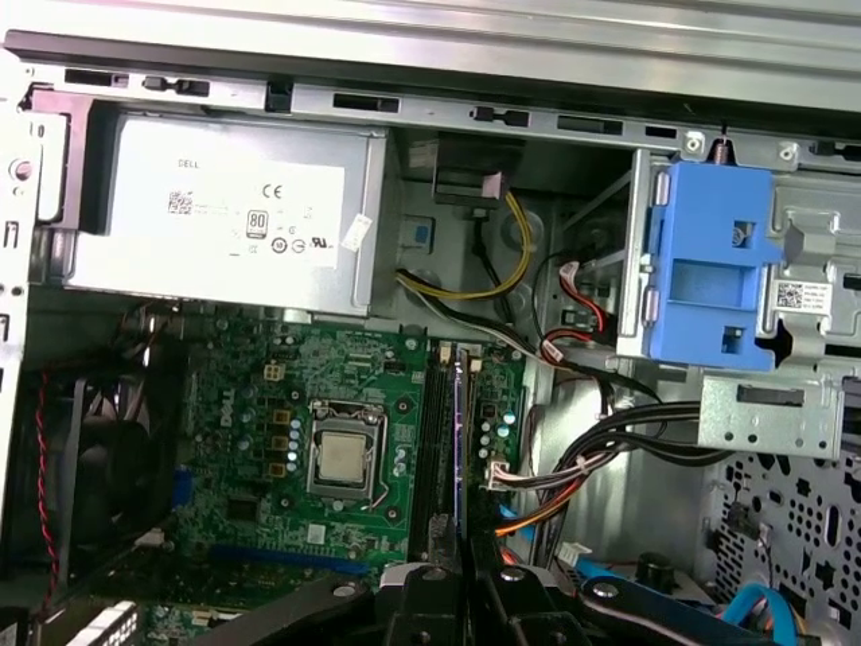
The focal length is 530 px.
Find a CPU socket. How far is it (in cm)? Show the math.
Pixel: (347, 431)
Edge pixels: (344, 498), (349, 403)
Span in the image = √((349 − 344)² + (498 − 403)²) = 95 px
Real span ≈ 6.5 cm
Depth = focal length × real span / span in the image = 530 × 6.5 / 95 = 36.3 cm
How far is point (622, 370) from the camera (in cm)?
32.0
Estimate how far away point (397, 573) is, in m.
0.114
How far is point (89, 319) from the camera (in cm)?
26.0
